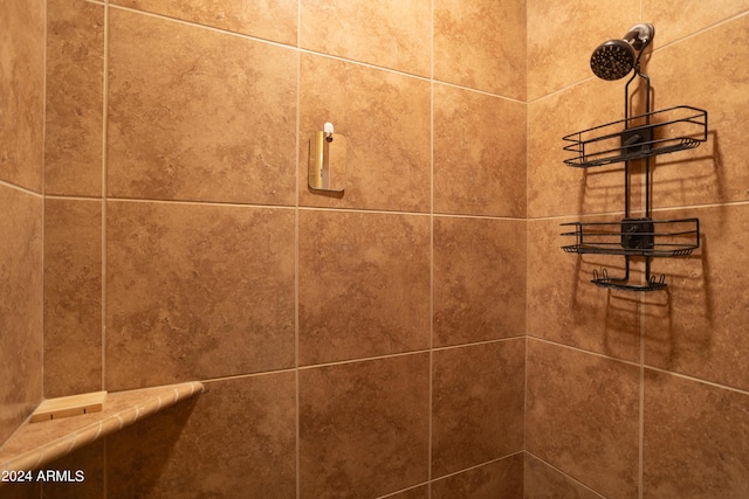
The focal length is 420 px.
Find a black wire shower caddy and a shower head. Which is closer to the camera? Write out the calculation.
Black wire shower caddy: at (627, 151), depth ~ 101.1 cm
Shower head: at (622, 53), depth ~ 91.3 cm
Compare the depths: 91.3 < 101.1
Closer to the camera: shower head
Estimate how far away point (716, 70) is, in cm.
88.6
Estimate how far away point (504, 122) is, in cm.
126.4
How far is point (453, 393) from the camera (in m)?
1.184
